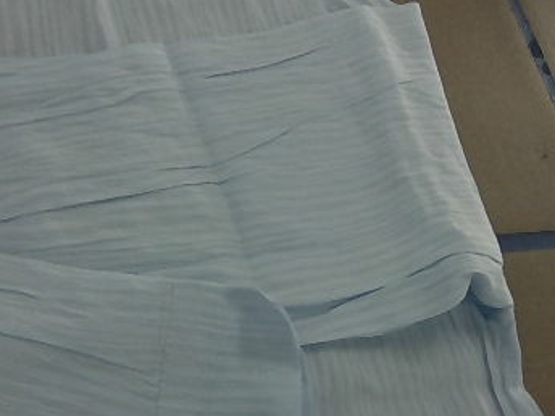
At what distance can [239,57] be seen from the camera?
35.2cm

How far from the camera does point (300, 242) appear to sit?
317 mm

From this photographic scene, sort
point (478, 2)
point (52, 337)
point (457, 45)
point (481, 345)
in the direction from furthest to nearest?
point (478, 2), point (457, 45), point (481, 345), point (52, 337)

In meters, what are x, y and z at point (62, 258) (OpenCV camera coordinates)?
(-0.075, 0.018, 0.265)

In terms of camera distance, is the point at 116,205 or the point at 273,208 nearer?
the point at 116,205

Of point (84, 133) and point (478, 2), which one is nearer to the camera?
point (84, 133)

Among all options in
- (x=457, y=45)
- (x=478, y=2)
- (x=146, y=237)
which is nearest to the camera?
(x=146, y=237)

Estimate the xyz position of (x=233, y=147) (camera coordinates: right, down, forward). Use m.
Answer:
(-0.019, -0.026, 0.325)

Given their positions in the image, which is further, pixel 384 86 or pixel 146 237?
pixel 384 86

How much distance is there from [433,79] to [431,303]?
0.135 metres

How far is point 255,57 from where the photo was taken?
35.7cm

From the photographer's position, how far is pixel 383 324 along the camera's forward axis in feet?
1.030

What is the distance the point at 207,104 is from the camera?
33.0 centimetres

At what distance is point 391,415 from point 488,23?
26.9 cm

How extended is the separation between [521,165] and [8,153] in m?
0.270

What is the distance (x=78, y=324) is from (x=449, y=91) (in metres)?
0.249

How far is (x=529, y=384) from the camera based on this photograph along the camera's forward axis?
34.1 centimetres

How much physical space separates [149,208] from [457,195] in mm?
148

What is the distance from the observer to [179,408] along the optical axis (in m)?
0.257

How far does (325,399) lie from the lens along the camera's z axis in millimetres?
288

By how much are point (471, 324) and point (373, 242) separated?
0.196 ft

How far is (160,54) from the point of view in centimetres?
33.1

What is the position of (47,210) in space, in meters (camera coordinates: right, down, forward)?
(-0.082, 0.001, 0.272)
